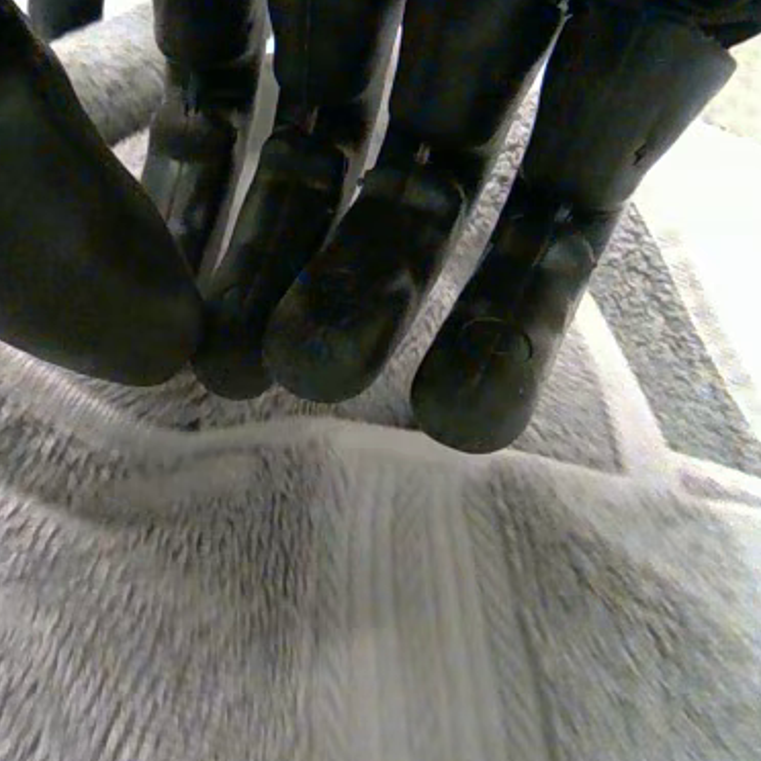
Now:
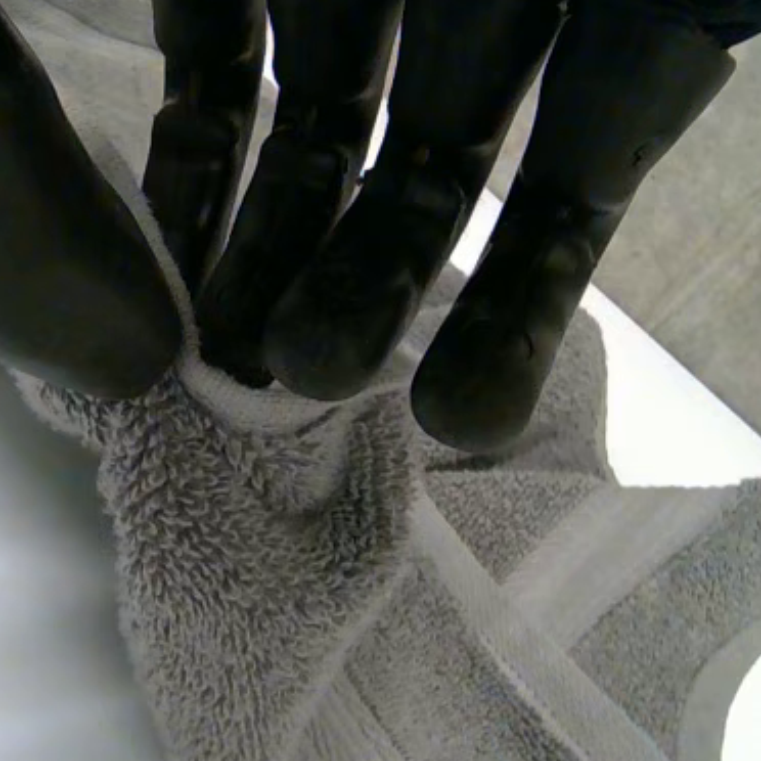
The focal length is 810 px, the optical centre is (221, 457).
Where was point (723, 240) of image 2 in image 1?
out of view
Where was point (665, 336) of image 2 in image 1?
out of view
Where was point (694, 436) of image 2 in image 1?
out of view
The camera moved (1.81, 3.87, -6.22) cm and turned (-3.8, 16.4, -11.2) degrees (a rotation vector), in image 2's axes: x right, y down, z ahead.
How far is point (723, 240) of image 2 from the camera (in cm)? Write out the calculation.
Match in image 1: out of view, so can't triangulate
Estimated depth ≈ 59.4 cm
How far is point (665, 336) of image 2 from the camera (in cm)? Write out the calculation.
Match in image 1: out of view, so can't triangulate
Estimated depth ≈ 62.9 cm
